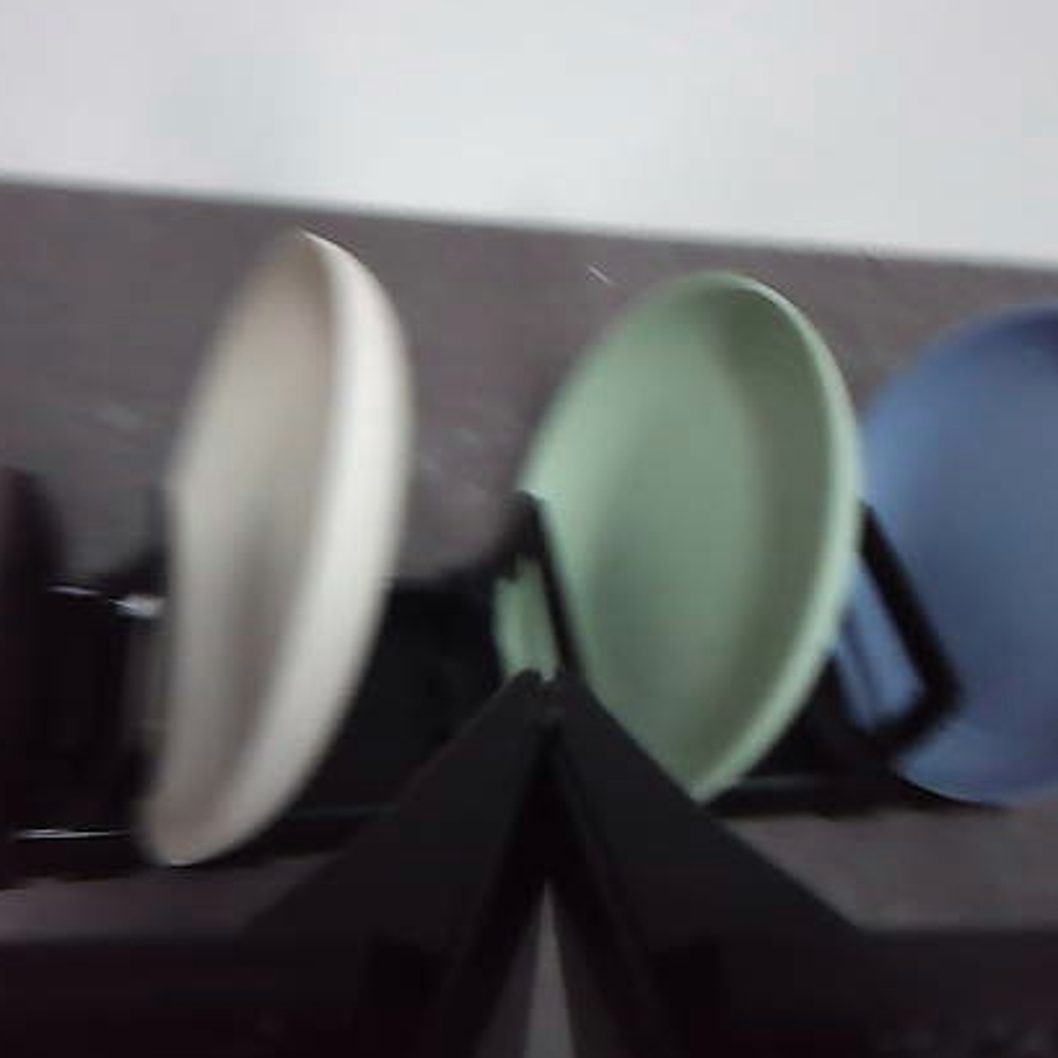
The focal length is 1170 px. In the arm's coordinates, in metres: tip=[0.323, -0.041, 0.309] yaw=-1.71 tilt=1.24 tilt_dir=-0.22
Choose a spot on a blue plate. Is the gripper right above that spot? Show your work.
Blue plate: at (1056, 468)
Spot straight below the gripper: below the picture
Gap right in the picture ≈ 0.248 m
Gap up in the picture ≈ 0.287 m
Picture right, in the arm's axes = (cos(yaw), sin(yaw)) = (cos(-1.71), sin(-1.71)) = (-0.139, -0.990)
Picture up, in the arm's axes = (-sin(yaw), cos(yaw)) = (0.990, -0.139)
Move = gap right × picture right + gap up × picture up = 0.248 × (-0.139, -0.990) + 0.287 × (0.990, -0.139) = (0.250, -0.285) m
Goal = tip + move = (0.323, -0.041) + (0.250, -0.285) = (0.573, -0.326) m
Length of the move = √(0.250² + (-0.285)²) = 0.379 m
Lined up (within 0.02 m)? 0.379 ≥ 0.02, so no
